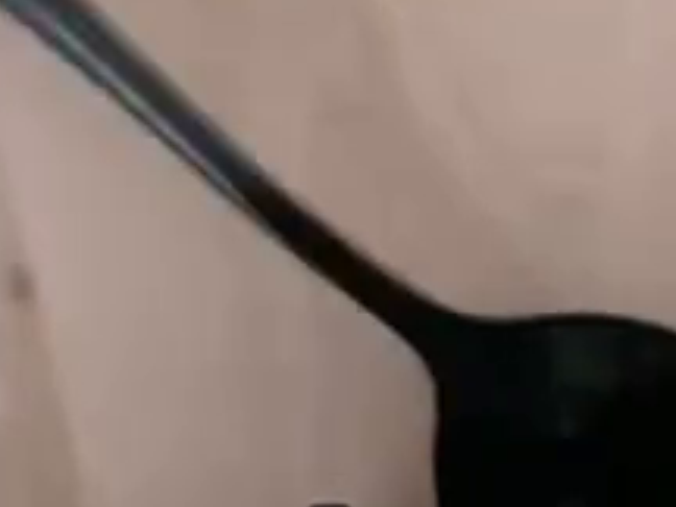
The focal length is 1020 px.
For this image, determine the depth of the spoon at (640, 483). About 9.2 cm.
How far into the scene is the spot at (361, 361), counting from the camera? About 10.2 cm from the camera.
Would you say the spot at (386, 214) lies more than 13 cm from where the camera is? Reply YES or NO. NO
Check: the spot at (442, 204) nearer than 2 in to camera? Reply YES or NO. NO
